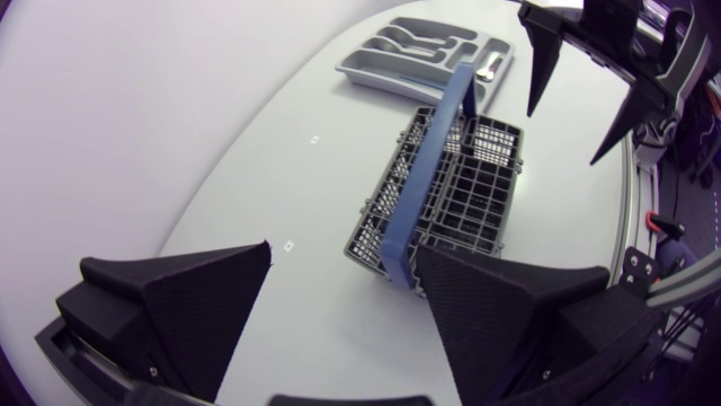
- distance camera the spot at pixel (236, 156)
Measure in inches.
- Somewhere near 24.6in.
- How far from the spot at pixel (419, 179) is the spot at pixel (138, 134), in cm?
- It's about 62.8cm.
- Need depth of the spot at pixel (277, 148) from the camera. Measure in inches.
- 22.7in or so.
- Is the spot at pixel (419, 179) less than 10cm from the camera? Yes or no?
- no
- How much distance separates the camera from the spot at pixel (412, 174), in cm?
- Looks like 16.8cm.
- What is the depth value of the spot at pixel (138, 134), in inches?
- Around 17.5in.
